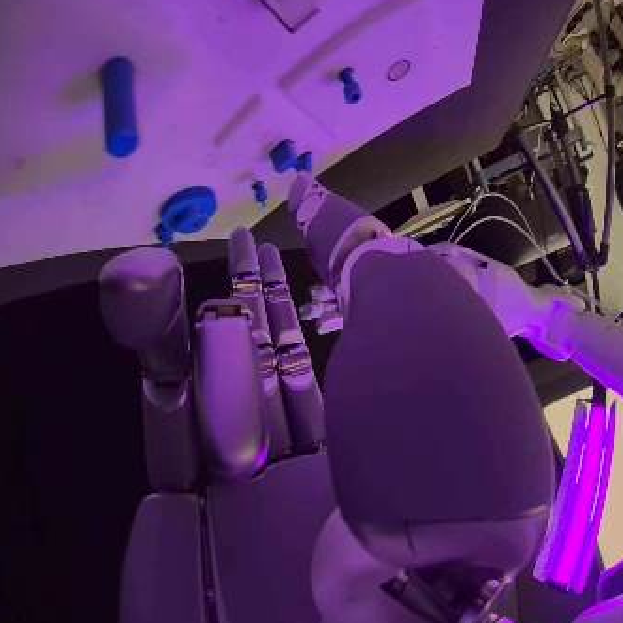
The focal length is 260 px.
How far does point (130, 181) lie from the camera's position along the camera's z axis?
0.170m

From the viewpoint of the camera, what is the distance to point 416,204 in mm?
1402

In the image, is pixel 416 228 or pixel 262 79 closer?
pixel 262 79

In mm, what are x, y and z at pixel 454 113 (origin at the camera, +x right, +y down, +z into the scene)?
(203, -232, 285)

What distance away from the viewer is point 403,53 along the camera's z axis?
0.502 feet

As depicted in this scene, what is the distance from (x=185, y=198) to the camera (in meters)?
0.224

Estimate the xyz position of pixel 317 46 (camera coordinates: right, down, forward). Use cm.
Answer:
(0.0, -14.3, 13.4)

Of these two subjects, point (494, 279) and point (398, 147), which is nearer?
point (494, 279)

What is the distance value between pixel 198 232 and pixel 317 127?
0.199 meters

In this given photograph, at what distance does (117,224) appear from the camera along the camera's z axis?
0.675ft

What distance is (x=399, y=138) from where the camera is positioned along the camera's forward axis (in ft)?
1.034

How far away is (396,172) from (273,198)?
26.4 cm

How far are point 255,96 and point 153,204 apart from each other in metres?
0.133

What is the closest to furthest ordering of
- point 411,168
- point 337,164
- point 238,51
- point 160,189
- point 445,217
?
point 238,51, point 160,189, point 337,164, point 411,168, point 445,217

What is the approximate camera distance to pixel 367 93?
7.53 inches

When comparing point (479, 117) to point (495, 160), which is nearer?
point (479, 117)

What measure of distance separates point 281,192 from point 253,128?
143mm

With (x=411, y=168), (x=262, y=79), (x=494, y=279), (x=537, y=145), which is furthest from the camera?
(x=537, y=145)

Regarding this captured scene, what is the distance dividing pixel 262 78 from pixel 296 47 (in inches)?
1.14

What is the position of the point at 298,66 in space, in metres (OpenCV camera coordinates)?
(-0.012, -0.137, 0.146)

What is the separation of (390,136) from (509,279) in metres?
0.227

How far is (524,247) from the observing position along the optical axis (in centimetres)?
108.9

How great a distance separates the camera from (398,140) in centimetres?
32.0
